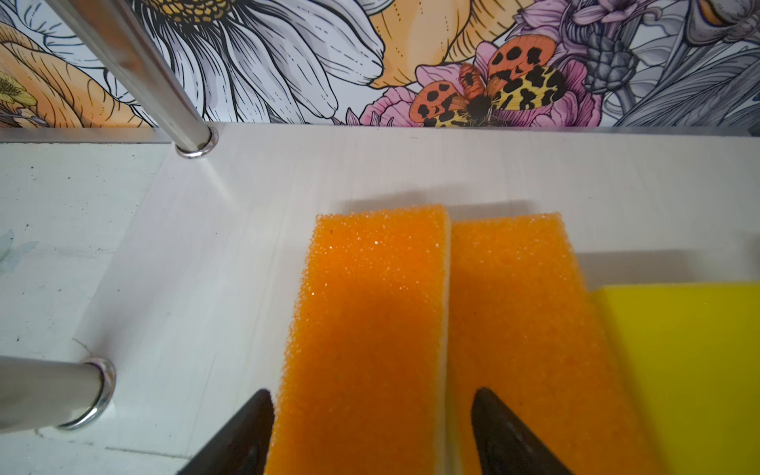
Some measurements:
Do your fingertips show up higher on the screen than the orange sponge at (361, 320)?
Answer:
No.
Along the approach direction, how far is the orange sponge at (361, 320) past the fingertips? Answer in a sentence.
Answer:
Ignoring sideways offset, the orange sponge at (361, 320) is ahead of the fingertips along the gripper's axis by 2.8 cm.
